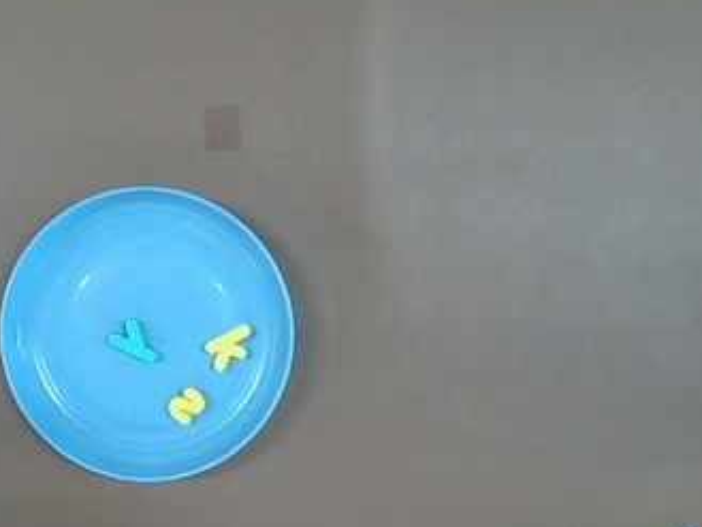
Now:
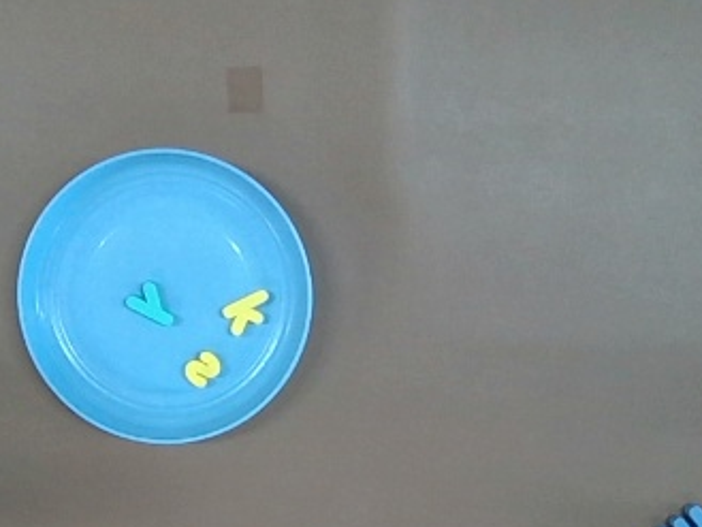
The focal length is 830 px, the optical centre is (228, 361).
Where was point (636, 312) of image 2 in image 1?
[620, 338]
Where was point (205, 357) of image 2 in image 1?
[189, 393]
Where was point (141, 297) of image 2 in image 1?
[124, 335]
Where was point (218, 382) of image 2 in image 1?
[203, 419]
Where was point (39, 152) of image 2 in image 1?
[20, 194]
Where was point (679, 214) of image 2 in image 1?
[658, 239]
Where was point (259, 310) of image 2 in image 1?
[241, 345]
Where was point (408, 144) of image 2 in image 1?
[385, 176]
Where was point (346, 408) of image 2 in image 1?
[333, 442]
